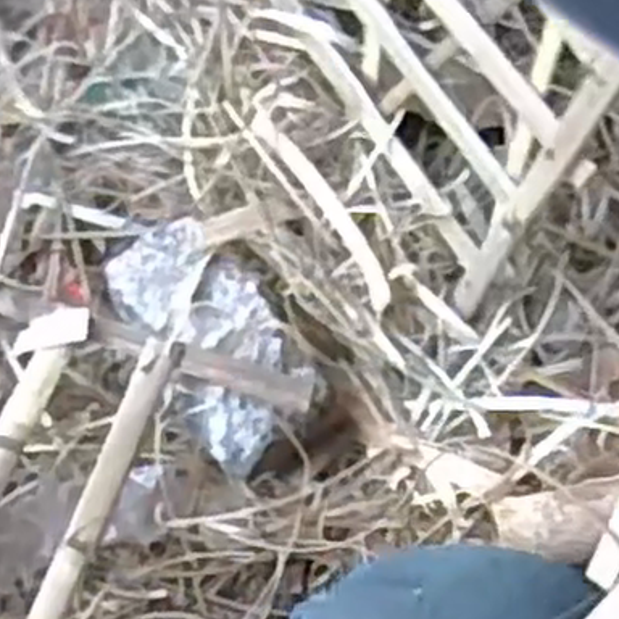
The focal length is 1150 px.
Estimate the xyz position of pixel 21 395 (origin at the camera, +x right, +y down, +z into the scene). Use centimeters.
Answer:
(-18.2, 5.4, 73.4)

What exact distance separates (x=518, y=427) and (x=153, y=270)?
0.258 metres

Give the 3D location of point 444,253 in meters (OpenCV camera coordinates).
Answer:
(0.088, -0.036, 0.752)

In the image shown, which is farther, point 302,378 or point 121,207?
point 121,207

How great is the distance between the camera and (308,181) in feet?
2.546

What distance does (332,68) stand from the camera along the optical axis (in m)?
0.790

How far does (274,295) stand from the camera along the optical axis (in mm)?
765

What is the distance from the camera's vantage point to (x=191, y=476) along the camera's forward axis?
76.1cm

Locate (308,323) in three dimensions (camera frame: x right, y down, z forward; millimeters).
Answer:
(0, 9, 768)

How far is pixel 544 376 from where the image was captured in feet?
2.438

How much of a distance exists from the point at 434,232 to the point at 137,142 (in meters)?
0.218

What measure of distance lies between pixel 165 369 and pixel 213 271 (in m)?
0.074

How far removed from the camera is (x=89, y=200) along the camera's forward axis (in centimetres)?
82.6

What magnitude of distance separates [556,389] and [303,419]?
0.166 m

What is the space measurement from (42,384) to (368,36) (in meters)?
0.310

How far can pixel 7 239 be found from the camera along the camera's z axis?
812mm

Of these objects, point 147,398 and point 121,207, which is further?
point 121,207

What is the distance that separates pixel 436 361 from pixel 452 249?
74mm

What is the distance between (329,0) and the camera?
0.779 m

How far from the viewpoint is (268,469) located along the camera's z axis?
2.466 ft
